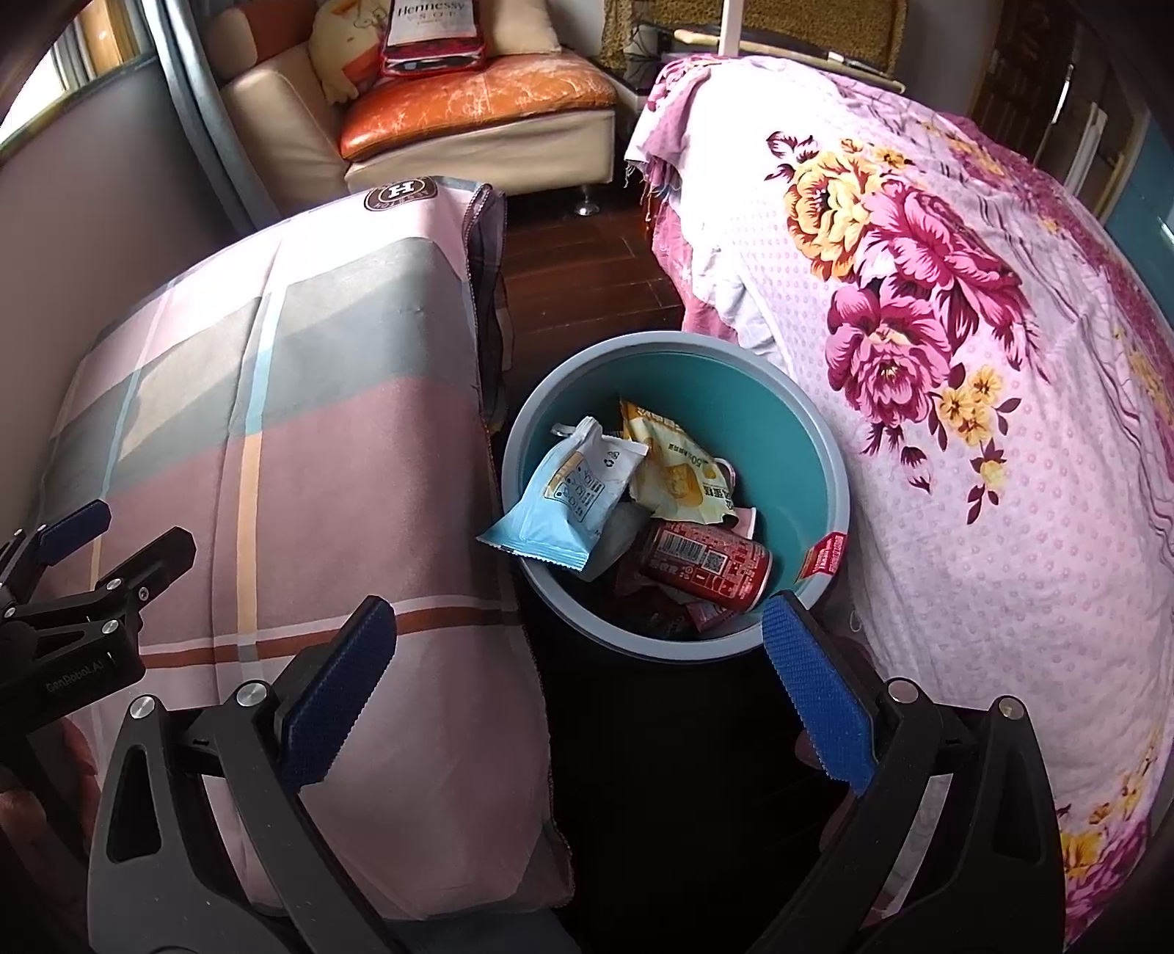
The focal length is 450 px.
For the red cola can, the width is 2 in.
The red cola can sits 12 in from the camera.
